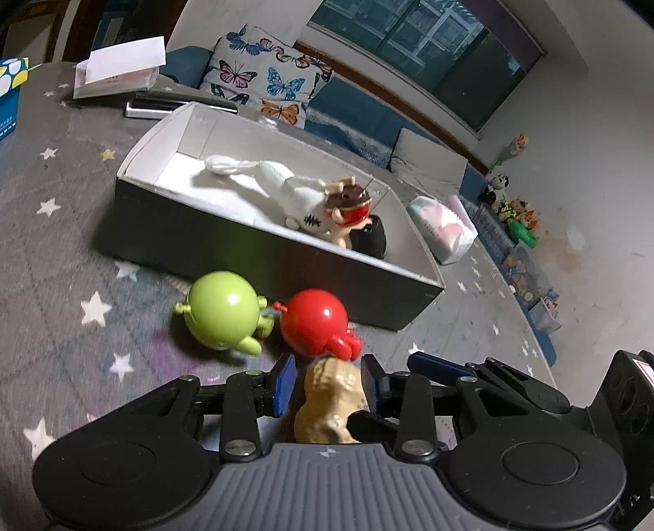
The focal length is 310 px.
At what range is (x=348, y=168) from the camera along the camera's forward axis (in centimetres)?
36.5

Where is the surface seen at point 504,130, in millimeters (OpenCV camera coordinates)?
(1735, -1556, 2343)

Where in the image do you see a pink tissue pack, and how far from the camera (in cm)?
(443, 226), 47.7 cm

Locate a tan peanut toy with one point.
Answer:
(330,402)

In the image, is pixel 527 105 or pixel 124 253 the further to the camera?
pixel 527 105

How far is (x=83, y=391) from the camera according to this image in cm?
12.5

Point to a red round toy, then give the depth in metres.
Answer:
(316, 322), 0.201 metres

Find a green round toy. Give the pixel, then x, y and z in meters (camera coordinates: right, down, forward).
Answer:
(222, 311), at (-0.061, 0.014, 0.166)

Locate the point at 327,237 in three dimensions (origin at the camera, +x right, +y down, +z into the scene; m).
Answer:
(-0.002, -0.055, 0.331)

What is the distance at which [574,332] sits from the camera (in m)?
1.54

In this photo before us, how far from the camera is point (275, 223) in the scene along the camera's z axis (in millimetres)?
314

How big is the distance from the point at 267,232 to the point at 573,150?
2.73 metres

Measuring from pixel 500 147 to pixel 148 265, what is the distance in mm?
3128

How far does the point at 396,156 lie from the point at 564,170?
1437mm

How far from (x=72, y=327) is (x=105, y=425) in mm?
135

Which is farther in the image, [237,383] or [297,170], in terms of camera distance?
[297,170]

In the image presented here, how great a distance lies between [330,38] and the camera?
5.783 feet

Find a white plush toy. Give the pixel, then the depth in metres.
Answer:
(281, 183), 0.295 metres

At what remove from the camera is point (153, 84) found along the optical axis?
321mm

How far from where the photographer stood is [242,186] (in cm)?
32.7

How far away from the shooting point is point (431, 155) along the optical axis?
1.88 meters

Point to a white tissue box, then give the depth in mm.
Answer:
(118, 74), 253 mm

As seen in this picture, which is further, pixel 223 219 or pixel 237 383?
pixel 223 219
